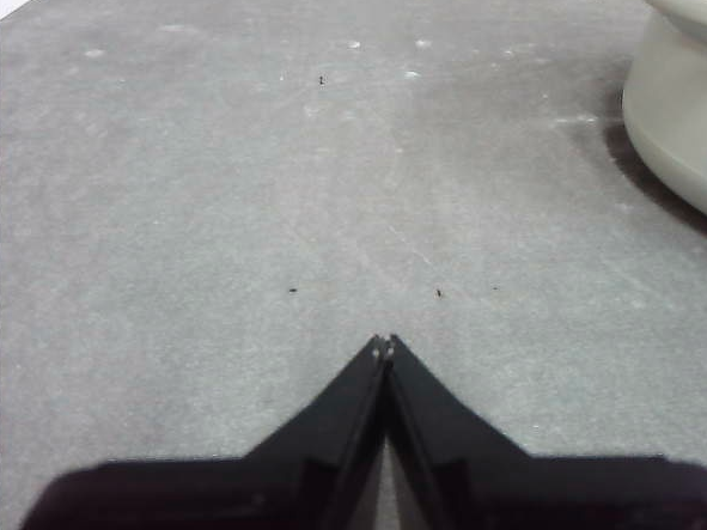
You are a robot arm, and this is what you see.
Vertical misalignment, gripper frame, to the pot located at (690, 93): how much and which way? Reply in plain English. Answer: 4.6 centimetres up in the tool frame.
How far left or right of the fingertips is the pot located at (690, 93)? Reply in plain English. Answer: 15.4 centimetres right.
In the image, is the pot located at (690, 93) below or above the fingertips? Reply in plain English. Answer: The pot located at (690, 93) appears above the fingertips in the image.
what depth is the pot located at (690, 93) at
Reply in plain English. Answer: That's 27.5 centimetres.
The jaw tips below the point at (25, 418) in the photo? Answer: No.
